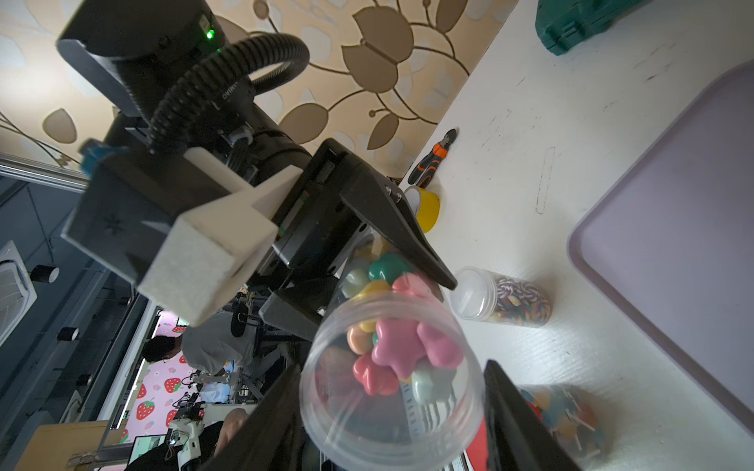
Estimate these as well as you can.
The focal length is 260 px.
Query: Turned upside down by a half turn, would the image show the lilac tray at pixel column 661, row 246 in its right half?
Result: no
Query: Which side should I shove the lilac tray at pixel column 661, row 246 from, right or left, so it slides out of the frame across the closer side edge?
Result: left
